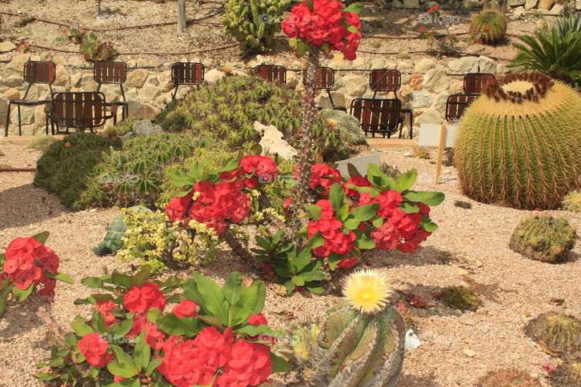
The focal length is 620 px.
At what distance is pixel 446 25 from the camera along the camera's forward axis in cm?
1416

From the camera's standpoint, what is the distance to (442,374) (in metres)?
3.24

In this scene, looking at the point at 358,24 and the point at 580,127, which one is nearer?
the point at 358,24

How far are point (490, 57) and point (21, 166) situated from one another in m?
9.47

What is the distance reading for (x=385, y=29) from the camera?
45.6 feet

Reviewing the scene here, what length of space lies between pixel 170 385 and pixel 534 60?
595 centimetres

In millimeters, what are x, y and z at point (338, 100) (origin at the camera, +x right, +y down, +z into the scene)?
(833, -1611, 10757)

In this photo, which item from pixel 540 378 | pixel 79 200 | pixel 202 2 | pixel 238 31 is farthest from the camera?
pixel 202 2

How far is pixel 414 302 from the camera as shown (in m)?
3.92

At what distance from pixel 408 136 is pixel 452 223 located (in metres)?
5.19

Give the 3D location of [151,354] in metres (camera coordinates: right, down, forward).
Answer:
(-0.59, 0.69, 2.61)

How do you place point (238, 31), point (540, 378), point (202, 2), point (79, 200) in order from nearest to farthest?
point (540, 378) → point (79, 200) → point (238, 31) → point (202, 2)

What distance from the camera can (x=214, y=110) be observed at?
7.04m

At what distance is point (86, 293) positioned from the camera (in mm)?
3855

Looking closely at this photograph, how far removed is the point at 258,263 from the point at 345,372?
1604mm

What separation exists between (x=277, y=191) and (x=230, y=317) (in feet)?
6.49

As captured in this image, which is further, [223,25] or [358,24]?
[223,25]

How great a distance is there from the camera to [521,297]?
415 centimetres

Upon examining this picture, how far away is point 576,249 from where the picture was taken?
16.6 ft

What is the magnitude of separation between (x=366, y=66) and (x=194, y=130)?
5.53 meters

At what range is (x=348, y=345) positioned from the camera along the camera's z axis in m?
2.66

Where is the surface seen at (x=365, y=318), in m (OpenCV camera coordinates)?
(0.32, 0.53, 2.65)

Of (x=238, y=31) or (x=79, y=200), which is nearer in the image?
(x=79, y=200)
